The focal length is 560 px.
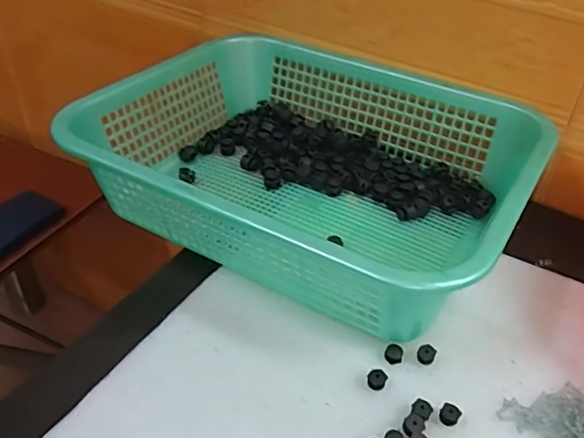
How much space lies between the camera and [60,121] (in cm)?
48.6

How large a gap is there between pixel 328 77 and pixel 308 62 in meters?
0.029

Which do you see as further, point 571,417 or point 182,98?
point 182,98

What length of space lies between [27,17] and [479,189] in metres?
0.800

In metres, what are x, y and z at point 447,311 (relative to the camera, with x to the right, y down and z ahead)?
(0.130, 0.077, 0.458)

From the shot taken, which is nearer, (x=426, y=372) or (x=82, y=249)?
(x=426, y=372)

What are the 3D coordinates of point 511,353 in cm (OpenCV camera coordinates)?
(17.2, 10.5, 42.8)

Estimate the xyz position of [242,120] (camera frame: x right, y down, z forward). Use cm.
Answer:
(-5.7, -11.6, 66.5)

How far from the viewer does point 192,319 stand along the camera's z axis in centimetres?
45.5

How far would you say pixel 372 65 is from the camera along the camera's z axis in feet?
1.982

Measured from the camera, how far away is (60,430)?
15.00 inches

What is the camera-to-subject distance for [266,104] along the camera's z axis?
677 millimetres

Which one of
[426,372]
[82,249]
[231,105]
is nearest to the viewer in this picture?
[426,372]

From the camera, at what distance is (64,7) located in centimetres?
96.1

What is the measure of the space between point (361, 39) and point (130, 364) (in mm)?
401

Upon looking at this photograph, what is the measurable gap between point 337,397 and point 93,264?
1258 millimetres

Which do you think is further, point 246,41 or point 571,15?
point 246,41

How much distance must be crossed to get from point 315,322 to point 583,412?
0.672 feet

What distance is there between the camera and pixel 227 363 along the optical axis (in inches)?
16.70

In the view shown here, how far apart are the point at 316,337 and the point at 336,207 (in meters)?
0.156

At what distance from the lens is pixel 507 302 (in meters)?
0.469

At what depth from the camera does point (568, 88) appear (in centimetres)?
51.0

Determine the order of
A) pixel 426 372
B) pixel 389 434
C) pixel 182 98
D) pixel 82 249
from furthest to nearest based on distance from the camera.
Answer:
1. pixel 82 249
2. pixel 182 98
3. pixel 426 372
4. pixel 389 434
